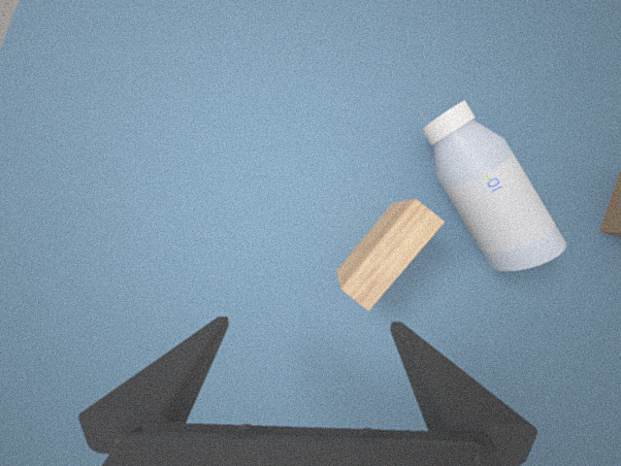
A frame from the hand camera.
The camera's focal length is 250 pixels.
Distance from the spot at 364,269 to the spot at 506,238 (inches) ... 3.8
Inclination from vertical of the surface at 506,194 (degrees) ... 79
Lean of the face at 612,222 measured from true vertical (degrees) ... 0
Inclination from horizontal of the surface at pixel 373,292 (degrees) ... 0
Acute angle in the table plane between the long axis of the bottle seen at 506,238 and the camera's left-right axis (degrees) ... 58
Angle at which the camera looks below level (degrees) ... 85
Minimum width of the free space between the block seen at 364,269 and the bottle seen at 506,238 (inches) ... 1.0
